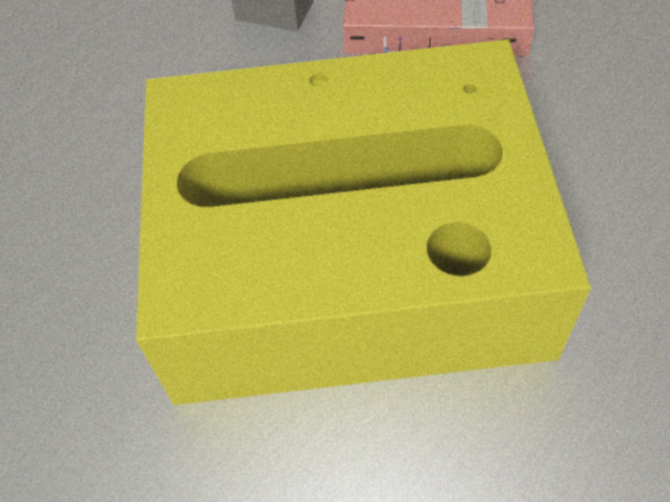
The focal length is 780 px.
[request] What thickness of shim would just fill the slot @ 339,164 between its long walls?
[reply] 2.4 cm.
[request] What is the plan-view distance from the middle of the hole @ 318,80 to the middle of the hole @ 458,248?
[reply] 9.0 cm.
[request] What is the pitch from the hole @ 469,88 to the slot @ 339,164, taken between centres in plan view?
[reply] 5.9 cm.
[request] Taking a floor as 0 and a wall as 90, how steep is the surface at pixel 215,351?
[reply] 90 deg.
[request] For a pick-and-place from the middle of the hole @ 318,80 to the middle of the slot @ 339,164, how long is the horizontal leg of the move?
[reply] 4.2 cm.
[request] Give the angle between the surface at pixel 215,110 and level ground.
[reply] 0 deg.
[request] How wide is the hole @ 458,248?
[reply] 2.1 cm.
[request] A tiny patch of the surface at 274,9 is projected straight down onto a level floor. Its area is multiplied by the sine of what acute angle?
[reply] 0 deg.
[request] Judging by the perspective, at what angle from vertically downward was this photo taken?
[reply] 33 deg.
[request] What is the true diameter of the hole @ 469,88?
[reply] 0.5 cm.
